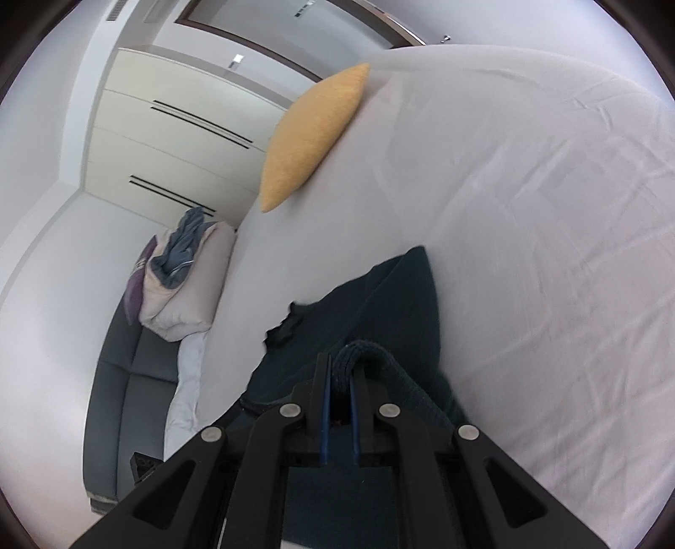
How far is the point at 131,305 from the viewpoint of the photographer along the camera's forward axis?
1.12 meters

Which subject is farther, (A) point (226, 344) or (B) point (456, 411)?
(A) point (226, 344)

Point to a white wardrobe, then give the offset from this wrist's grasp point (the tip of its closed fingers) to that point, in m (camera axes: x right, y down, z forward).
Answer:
(168,139), offset (-1.415, -1.299, 1.417)

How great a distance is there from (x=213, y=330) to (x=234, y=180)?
4.804 feet

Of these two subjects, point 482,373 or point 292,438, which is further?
point 482,373

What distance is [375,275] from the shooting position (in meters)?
0.25

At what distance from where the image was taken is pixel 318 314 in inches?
12.78

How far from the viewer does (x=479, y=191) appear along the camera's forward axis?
18.8 cm

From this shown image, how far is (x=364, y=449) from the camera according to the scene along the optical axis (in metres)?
0.07

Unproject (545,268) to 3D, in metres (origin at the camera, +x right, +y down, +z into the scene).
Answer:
(0.132, -0.014, 0.125)

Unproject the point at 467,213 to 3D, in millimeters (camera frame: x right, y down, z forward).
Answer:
(110, -65, 194)

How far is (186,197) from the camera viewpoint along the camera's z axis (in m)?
2.00

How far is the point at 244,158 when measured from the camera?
182.6 cm

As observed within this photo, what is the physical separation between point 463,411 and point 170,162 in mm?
2498

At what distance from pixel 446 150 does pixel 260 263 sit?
0.60m

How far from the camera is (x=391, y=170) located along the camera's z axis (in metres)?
0.32

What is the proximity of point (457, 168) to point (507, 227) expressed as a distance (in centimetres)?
9.5

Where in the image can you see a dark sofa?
(122,392)

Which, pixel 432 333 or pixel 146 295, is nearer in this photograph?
pixel 432 333
